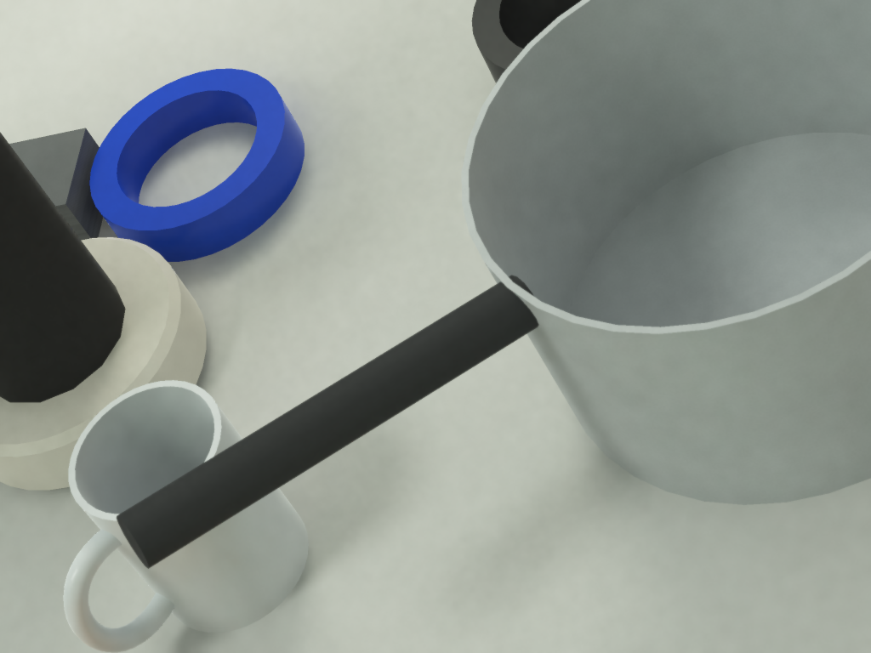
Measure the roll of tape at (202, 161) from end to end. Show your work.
Physical size ~ 10.4 cm
Edge pixels: (106, 220), (289, 110)
Size in the image = sqrt((289 - 106)**2 + (220 - 110)**2) = 214 px
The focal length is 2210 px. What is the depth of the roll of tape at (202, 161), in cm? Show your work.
Distance from the camera = focal length * physical size / size in the image = 2210 * 10.4 / 214 = 107.4 cm
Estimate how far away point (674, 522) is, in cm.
87.0
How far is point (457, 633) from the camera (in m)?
0.88
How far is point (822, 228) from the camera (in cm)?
93.0
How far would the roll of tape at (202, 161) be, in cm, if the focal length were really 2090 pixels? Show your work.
Distance from the camera = focal length * physical size / size in the image = 2090 * 10.4 / 214 = 101.6 cm
